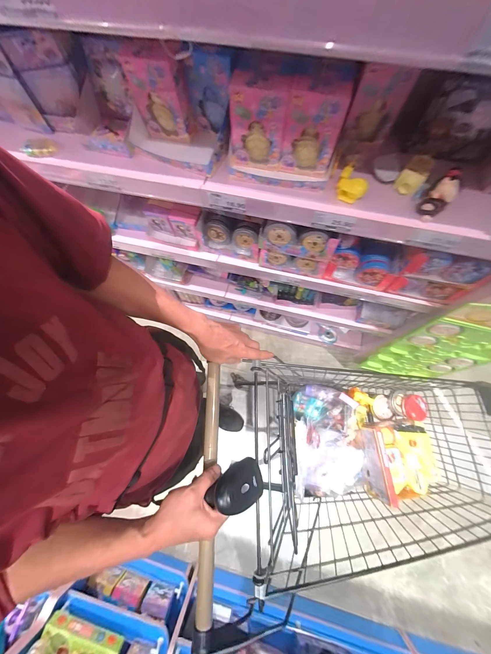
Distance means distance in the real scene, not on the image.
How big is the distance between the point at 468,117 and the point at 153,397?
83.6 centimetres

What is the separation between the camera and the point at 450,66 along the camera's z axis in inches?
10.53

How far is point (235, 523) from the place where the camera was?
3.727 ft

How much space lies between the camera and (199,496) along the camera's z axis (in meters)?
0.340

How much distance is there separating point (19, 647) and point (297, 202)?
4.509ft

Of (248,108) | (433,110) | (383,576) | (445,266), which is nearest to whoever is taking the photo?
(248,108)

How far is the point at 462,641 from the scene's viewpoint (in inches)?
37.50

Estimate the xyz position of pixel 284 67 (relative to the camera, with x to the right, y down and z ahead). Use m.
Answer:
(0.070, -0.467, 0.405)

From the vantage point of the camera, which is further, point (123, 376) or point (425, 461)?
point (425, 461)

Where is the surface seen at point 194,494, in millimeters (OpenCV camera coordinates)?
(-76, 251, 338)

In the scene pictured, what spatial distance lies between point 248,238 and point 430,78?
49.9 centimetres

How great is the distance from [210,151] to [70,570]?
2.713 feet

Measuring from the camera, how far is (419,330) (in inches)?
30.82

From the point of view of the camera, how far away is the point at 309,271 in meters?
0.742

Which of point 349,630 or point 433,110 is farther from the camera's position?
point 349,630

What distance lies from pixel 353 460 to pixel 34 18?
1.146 m

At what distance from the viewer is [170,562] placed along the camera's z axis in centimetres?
102.0

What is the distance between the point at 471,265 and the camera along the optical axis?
22.56 inches

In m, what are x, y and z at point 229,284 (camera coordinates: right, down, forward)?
(-0.075, -0.199, 1.064)

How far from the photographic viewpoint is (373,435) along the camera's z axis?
703 millimetres

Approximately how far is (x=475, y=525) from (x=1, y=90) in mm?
1527

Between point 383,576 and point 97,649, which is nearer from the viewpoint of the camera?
point 97,649

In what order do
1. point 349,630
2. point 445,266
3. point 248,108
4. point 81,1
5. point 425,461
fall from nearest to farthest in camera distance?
point 81,1
point 248,108
point 445,266
point 425,461
point 349,630
